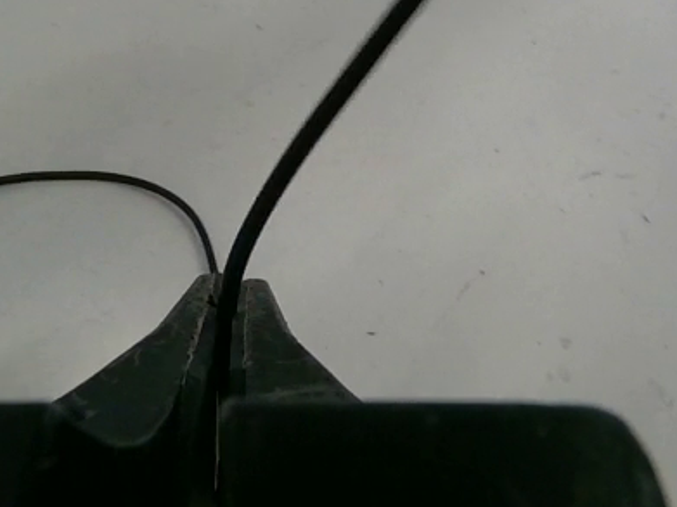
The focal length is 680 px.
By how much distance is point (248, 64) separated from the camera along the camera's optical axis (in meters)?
0.316

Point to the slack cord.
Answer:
[11, 180]

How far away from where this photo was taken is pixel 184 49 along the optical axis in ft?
1.003

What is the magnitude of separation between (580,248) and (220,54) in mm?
200

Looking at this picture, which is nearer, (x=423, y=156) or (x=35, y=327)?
(x=35, y=327)

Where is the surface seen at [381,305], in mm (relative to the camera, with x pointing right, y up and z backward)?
(17, -21, -291)

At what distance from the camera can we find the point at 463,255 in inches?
12.56

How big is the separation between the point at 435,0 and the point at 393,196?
0.142m

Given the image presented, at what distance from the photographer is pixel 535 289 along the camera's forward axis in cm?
32.8

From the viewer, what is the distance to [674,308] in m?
0.358

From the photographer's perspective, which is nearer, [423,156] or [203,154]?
[203,154]

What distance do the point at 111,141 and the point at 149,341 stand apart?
0.627ft

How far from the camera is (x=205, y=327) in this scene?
10.9 centimetres

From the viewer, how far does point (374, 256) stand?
0.300 m

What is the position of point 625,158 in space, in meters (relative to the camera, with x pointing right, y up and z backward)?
(0.158, 0.053, -0.394)

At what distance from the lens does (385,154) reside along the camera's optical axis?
0.326 m

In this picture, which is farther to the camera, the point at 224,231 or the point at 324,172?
the point at 324,172

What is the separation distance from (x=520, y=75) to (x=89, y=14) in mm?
235
